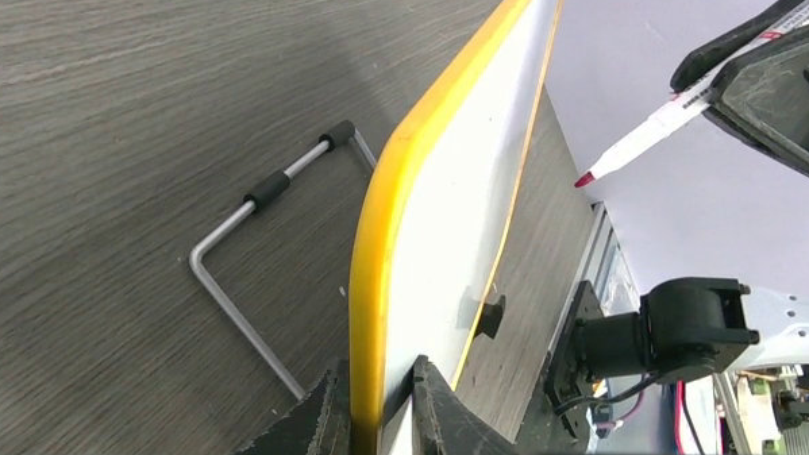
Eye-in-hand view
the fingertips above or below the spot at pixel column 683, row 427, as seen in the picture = Above.
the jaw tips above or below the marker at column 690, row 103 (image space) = Below.
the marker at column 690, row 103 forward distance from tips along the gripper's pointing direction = 91 mm.
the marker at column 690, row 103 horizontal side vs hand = Right.
